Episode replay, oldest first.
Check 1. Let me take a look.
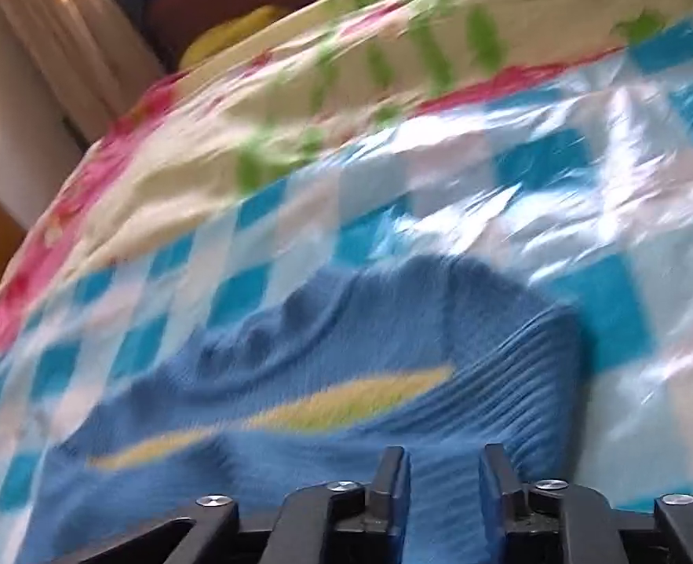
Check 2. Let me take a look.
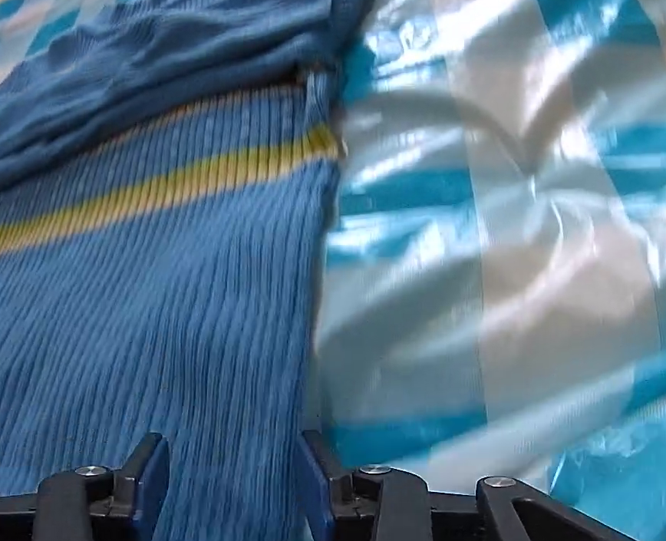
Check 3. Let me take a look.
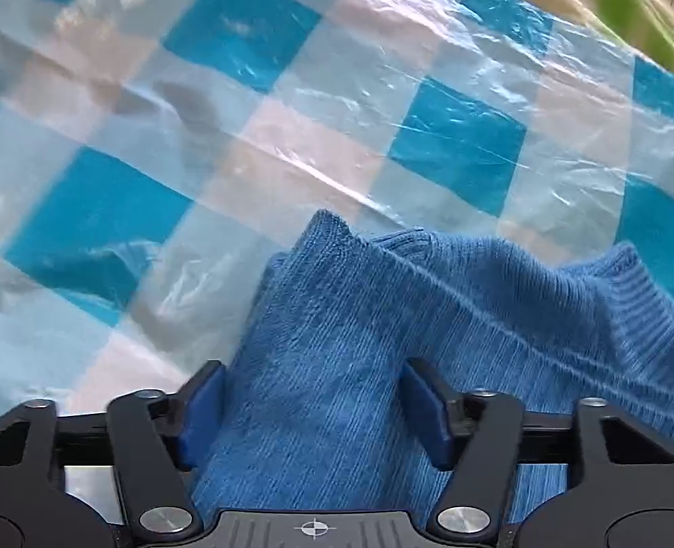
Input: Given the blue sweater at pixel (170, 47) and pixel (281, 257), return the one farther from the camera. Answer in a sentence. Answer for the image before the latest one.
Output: Between pixel (281, 257) and the blue sweater at pixel (170, 47), the one that lies farther from the camera is the blue sweater at pixel (170, 47).
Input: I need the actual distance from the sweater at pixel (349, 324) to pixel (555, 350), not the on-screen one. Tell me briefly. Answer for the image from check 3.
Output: Straight-line distance, the sweater at pixel (349, 324) to pixel (555, 350): 7.9 cm.
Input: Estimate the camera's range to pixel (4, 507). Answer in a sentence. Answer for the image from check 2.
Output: Seen from the camera, pixel (4, 507) lies at a depth of 7.6 cm.
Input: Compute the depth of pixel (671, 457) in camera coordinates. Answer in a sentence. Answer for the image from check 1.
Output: Pixel (671, 457) is at a depth of 16.2 cm.
